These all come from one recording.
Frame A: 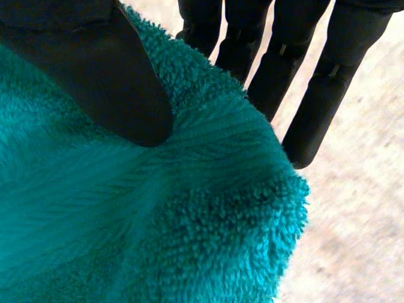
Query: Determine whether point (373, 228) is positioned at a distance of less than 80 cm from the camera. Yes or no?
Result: Yes.
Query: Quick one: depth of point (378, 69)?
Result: That's 54.2 cm.
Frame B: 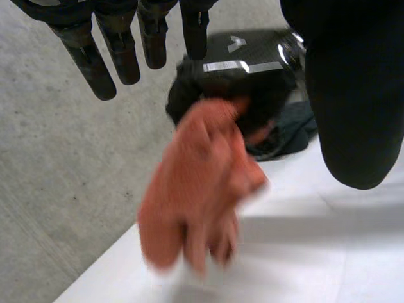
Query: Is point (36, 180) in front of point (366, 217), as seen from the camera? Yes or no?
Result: No.
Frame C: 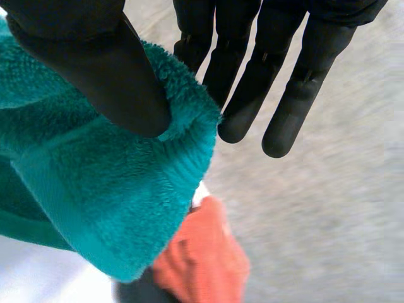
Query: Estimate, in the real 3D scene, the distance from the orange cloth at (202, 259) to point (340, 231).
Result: ~50.8 cm
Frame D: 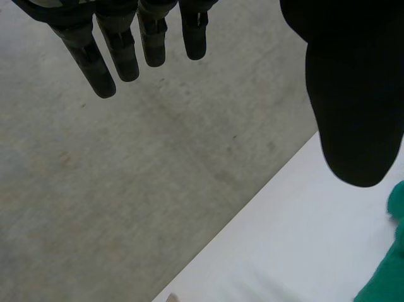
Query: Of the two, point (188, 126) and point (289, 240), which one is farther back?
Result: Point (188, 126) lies farther out.
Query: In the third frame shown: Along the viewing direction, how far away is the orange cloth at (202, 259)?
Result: Maybe 30.3 cm.
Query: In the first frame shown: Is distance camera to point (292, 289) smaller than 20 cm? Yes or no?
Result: No.
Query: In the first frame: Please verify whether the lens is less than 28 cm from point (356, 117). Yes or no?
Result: No.
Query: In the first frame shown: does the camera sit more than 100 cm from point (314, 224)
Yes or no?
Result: No.
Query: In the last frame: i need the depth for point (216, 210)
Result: 68.9 cm, roughly.
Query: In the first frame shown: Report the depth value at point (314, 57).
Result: The camera is 58.3 cm from point (314, 57).
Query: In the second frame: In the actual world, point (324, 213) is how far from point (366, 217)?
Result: About 5.3 cm apart.
